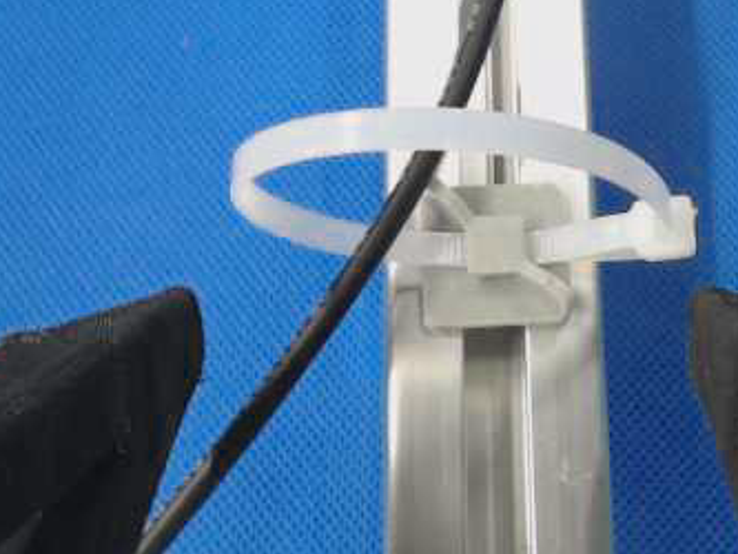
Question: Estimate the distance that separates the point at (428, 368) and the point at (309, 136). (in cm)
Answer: ~5.6 centimetres

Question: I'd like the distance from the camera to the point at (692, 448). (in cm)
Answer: ~21.2 centimetres

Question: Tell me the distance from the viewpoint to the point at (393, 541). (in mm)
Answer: ~188 millimetres

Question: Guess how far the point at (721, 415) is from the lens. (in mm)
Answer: ~149 millimetres

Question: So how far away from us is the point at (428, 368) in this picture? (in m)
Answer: ~0.195 metres

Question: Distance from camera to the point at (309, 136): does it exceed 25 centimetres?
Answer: no

